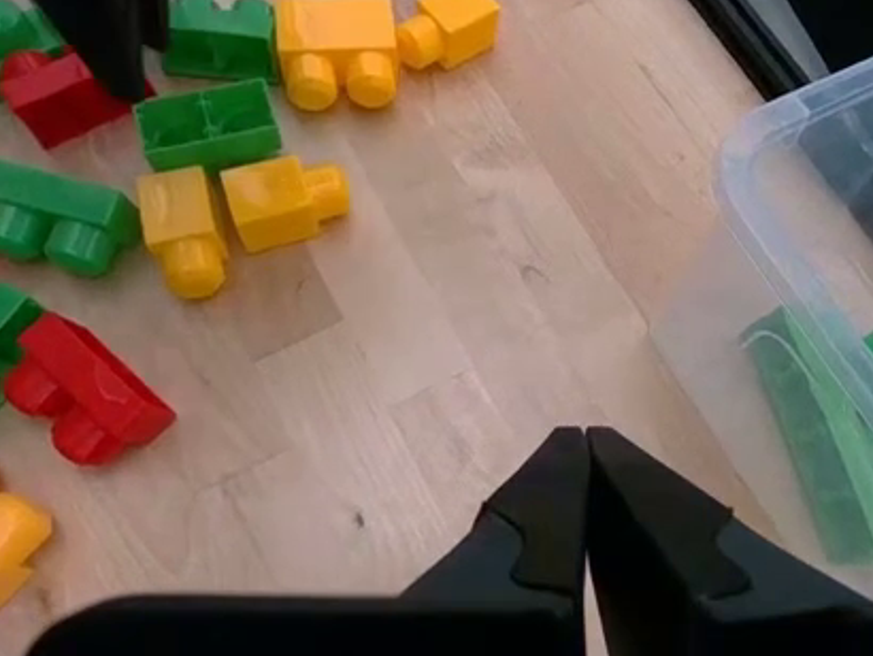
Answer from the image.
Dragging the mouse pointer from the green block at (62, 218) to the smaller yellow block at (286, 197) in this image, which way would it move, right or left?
Right
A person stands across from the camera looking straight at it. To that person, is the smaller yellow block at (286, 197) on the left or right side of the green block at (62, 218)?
Left
